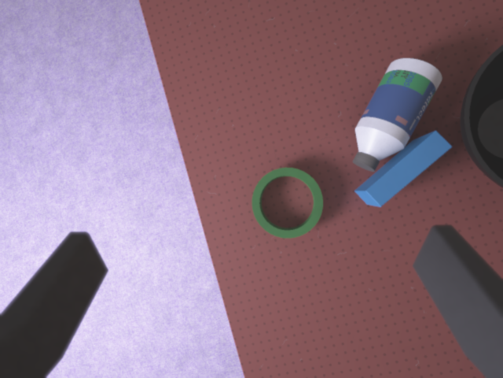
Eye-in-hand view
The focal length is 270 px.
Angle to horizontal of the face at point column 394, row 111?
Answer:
9 deg
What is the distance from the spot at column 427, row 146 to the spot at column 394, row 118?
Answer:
49 mm
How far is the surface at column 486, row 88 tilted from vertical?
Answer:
42 deg
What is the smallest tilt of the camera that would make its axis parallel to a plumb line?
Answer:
9 deg
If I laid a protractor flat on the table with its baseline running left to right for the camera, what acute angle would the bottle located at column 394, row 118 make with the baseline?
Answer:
62 deg
